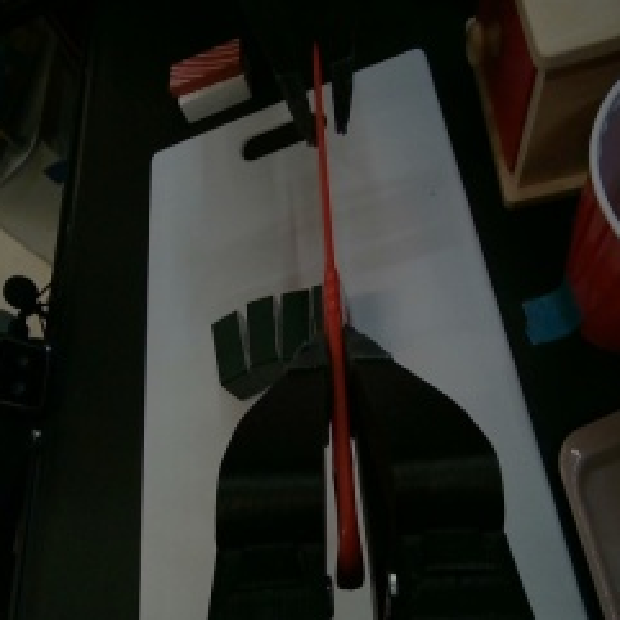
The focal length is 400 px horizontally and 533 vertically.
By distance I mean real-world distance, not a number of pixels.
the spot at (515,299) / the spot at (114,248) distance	0.364 m
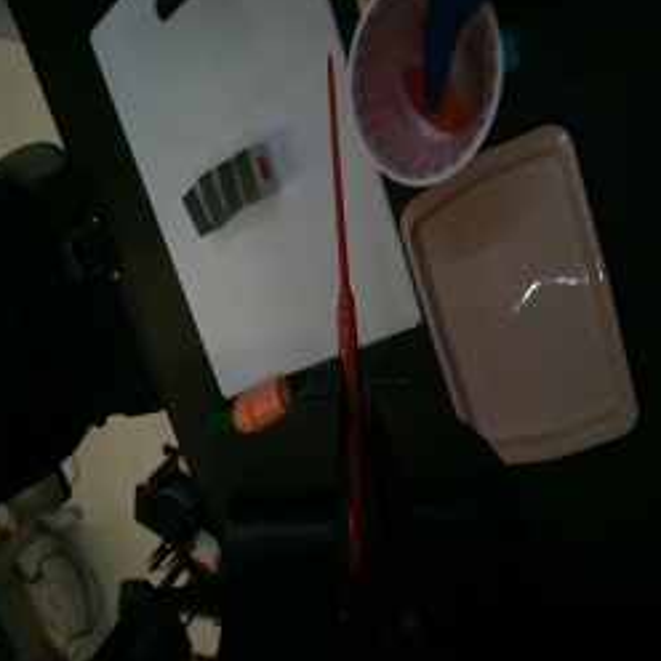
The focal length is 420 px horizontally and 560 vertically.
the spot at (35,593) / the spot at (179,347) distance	1.858 m
